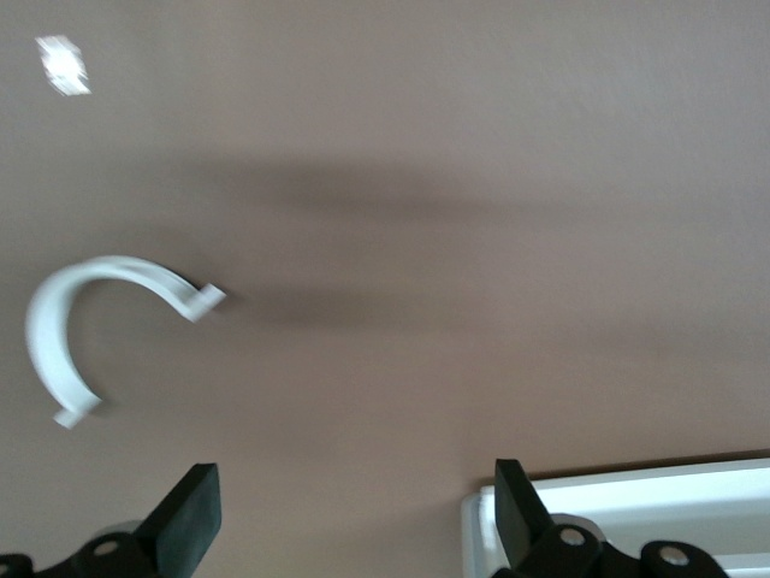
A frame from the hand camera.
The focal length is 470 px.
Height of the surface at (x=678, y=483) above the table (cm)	2.4
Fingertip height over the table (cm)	21.1
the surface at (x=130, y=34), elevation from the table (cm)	0.0
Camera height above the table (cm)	34.3
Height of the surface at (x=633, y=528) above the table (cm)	2.8
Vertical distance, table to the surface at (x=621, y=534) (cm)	3.1
